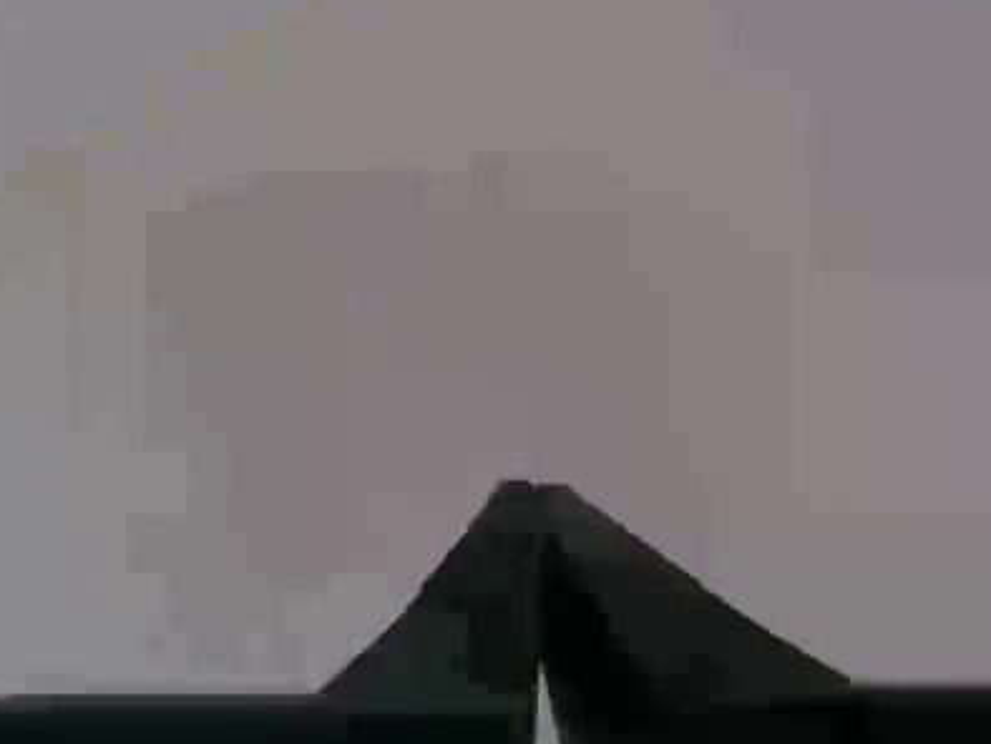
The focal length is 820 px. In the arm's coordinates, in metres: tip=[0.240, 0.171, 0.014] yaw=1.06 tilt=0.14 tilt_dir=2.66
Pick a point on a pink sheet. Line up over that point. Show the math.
Pink sheet: pixel (469, 257)
Where the gripper would land: (534, 469)
Error right in the image ≈ -0.010 m
Error up in the image ≈ 0.034 m
Image right, in the arm's axes = (cos(yaw), sin(yaw)) = (cos(1.06), sin(1.06)) = (0.489, 0.872)
Image up, in the arm's axes = (-sin(yaw), cos(yaw)) = (-0.872, 0.489)
Move = error right × image right + error up × image up = -0.010 × (0.489, 0.872) + 0.034 × (-0.872, 0.489) = (-0.035, 0.008) m
Goal = tip + move = (0.240, 0.171) + (-0.035, 0.008) = (0.205, 0.179) m
Length of the move = √((-0.035)² + 0.008²) = 0.036 m
Lined up before moving (within 0.02 m)? 0.036 ≥ 0.02, so no
